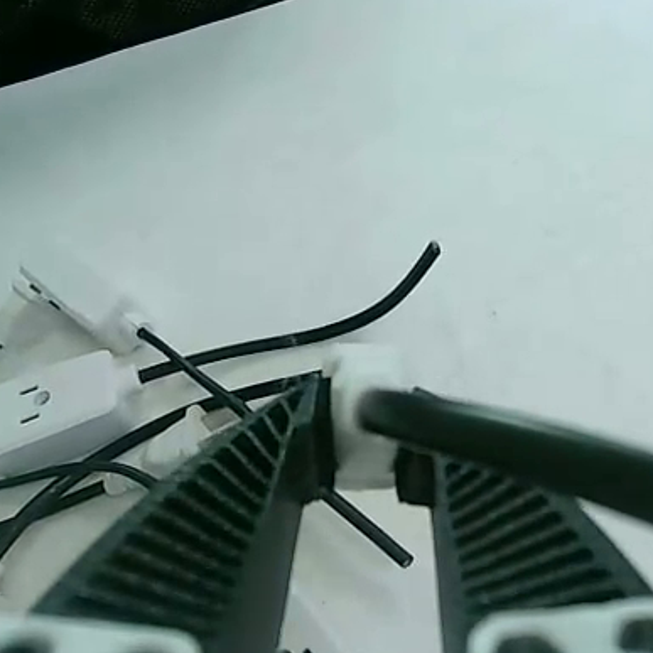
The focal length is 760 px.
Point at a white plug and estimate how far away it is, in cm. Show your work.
Position in the image: (63, 410)
Endpoints: (42, 368), (71, 460)
Apparent size = √((71 − 42)² + (460 − 368)²) = 96 px
True size ≈ 3.4 cm
Distance = focal length × true size / apparent size = 760 × 3.4 / 96 = 26.9 cm
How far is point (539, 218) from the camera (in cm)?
28.9
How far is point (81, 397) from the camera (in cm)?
26.0
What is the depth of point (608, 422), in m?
0.24
